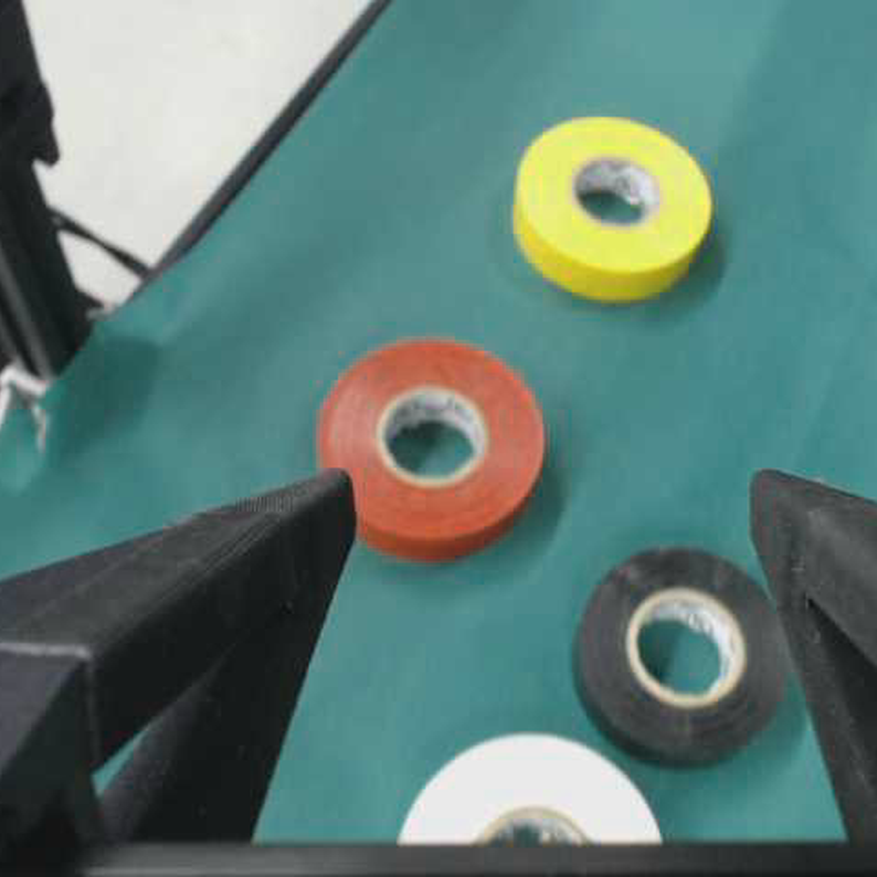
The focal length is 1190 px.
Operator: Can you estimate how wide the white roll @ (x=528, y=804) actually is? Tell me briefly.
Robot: Looks like 2.6 centimeters.
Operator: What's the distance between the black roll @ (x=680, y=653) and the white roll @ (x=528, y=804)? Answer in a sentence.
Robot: I get 7.4 centimeters.
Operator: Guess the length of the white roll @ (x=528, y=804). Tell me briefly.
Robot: Around 6.0 centimeters long.
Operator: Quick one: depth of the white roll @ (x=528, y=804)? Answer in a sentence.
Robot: I'd say 33.1 centimeters.
